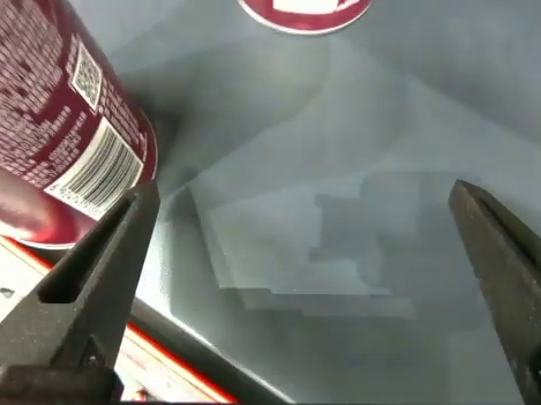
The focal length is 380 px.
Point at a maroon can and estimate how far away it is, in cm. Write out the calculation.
Pixel: (301, 16)
Endpoints: (252, 16), (359, 16)
Apparent size = 359 - 252 = 107 px
Actual size ~ 4.5 cm
Distance = focal length * actual size / apparent size = 380 * 4.5 / 107 = 16.0 cm
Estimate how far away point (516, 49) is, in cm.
16.2
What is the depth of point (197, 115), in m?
0.152
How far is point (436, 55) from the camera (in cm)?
15.9
